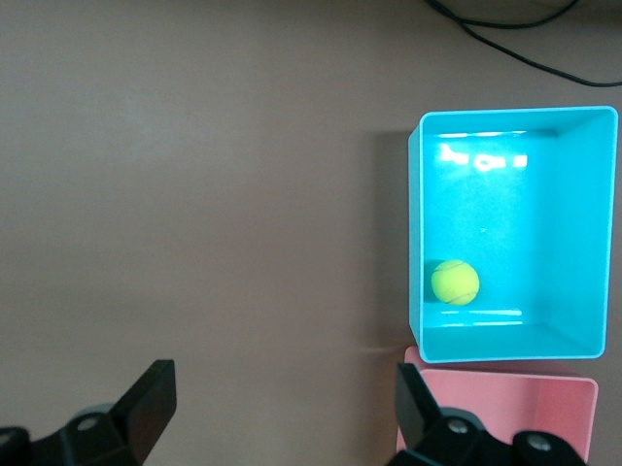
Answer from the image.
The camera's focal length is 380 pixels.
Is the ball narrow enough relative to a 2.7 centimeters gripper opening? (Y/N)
N.
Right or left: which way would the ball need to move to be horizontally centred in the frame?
left
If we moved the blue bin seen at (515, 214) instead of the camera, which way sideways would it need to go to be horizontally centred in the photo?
left
